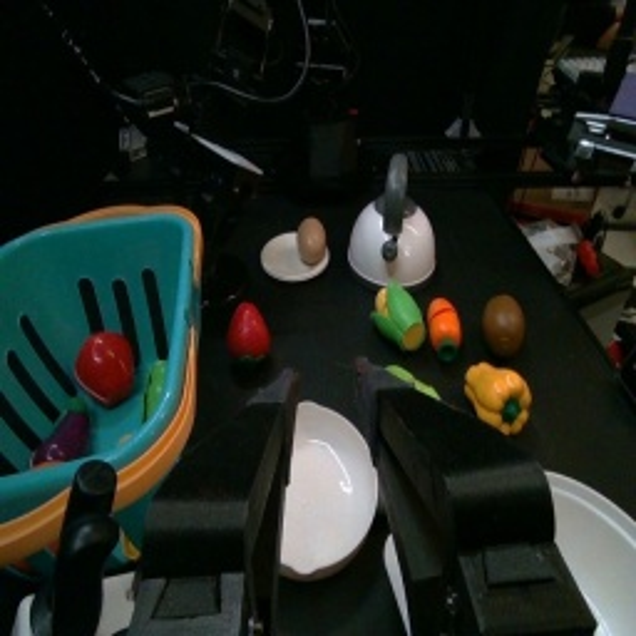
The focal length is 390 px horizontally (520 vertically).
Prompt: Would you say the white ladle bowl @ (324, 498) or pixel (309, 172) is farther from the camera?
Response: pixel (309, 172)

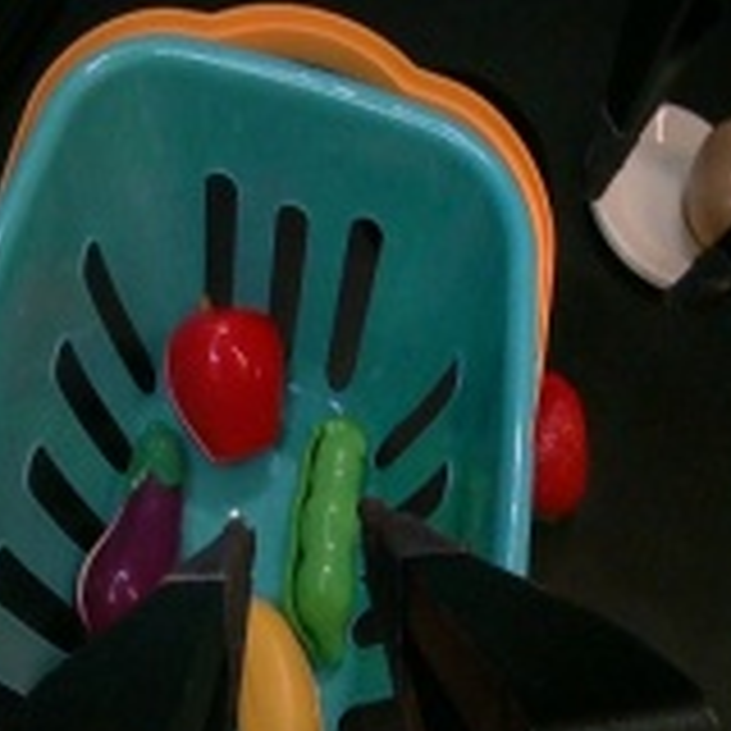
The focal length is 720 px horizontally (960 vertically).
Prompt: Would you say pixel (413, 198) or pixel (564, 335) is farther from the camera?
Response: pixel (564, 335)

